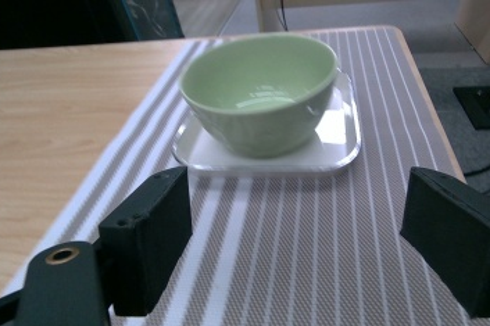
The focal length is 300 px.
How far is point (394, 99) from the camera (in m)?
0.297
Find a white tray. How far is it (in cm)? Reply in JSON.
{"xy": [329, 151], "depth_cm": 25.3}
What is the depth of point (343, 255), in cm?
18.7
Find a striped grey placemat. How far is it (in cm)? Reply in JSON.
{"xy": [299, 264], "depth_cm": 18.6}
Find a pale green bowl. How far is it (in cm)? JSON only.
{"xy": [256, 86], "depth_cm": 28.8}
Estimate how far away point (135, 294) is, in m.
0.068
